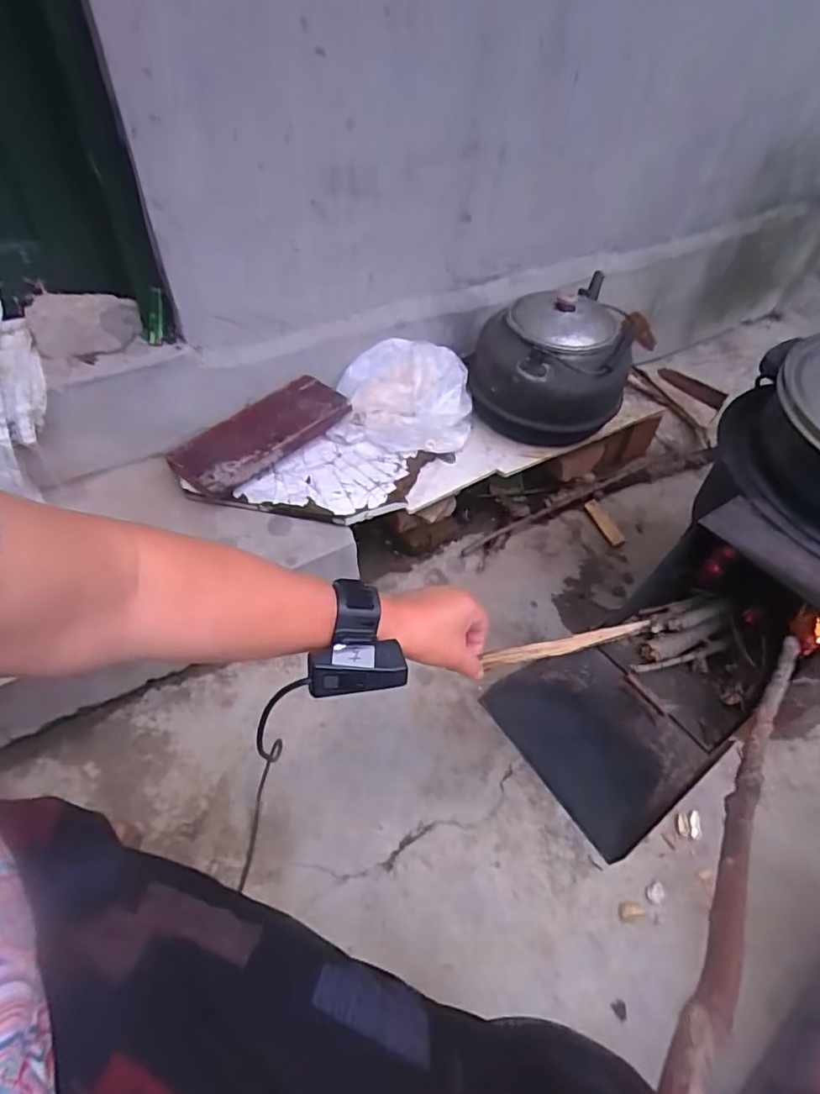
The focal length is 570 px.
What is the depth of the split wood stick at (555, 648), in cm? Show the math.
Endpoints: (480, 663), (647, 628)
Actual size ≈ 18.5 cm
Apparent size = sqrt((647 - 480)^2 + (663 - 628)^2) = 171 px
Distance from the camera = focal length * actual size / apparent size = 570 * 18.5 / 171 = 61.7 cm
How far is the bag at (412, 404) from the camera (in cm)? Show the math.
Endpoints: (337, 390), (467, 390)
Actual size ≈ 22.2 cm
Apparent size = 467 - 337 = 130 px
Distance from the camera = focal length * actual size / apparent size = 570 * 22.2 / 130 = 97.3 cm
